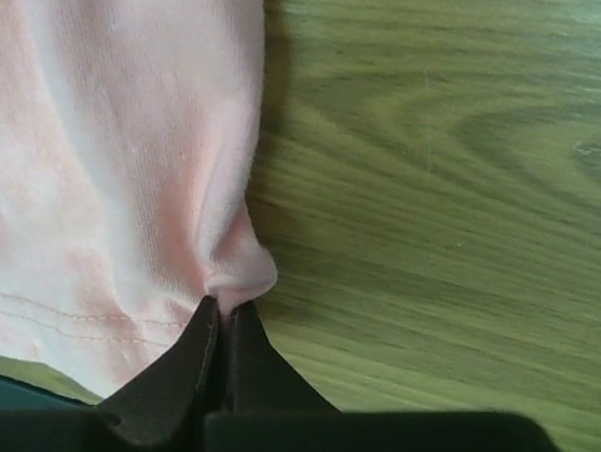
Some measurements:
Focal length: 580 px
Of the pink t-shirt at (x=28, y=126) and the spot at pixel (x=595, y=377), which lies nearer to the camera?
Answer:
The pink t-shirt at (x=28, y=126), it seems.
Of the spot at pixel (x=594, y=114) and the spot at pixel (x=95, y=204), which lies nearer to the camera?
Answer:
The spot at pixel (x=594, y=114), it seems.
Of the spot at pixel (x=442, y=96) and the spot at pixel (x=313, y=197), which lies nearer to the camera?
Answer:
The spot at pixel (x=442, y=96), it seems.
